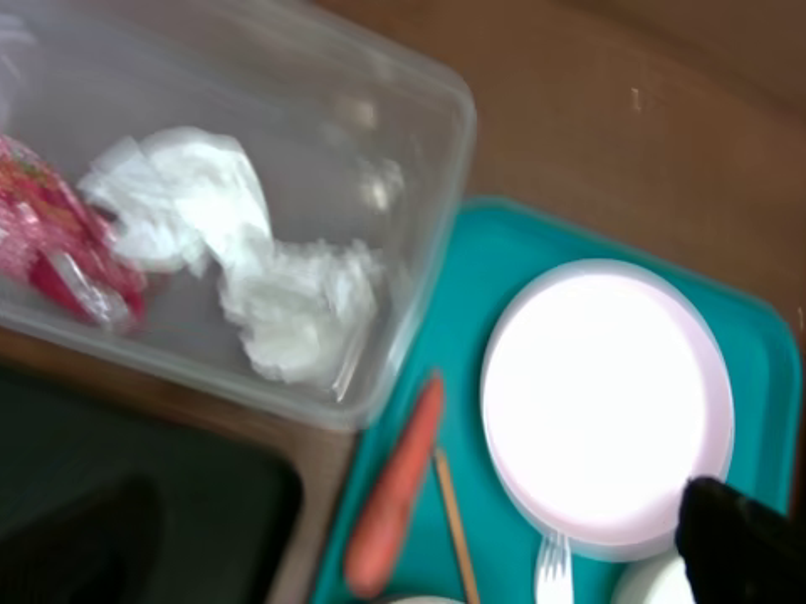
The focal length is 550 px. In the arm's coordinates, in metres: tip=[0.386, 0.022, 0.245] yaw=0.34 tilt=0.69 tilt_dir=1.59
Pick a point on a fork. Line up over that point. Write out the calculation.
Fork: at (554, 556)
Going straight down, the gripper lands at: (319, 432)
Gap right in the picture ≈ 0.154 m
Gap up in the picture ≈ -0.079 m
Picture right, in the arm's axes = (cos(yaw), sin(yaw)) = (cos(0.34), sin(0.34)) = (0.943, 0.333)
Picture up, in the arm's axes = (-sin(yaw), cos(yaw)) = (-0.333, 0.943)
Move = gap right × picture right + gap up × picture up = 0.154 × (0.943, 0.333) + (-0.079) × (-0.333, 0.943) = (0.172, -0.023) m
Target = tip + move = (0.386, 0.022) + (0.172, -0.023) = (0.558, -0.001) m
Length of the move = √(0.172² + (-0.023)²) = 0.174 m
Lined up to begin with (within 0.02 m)? 0.174 ≥ 0.02, so no
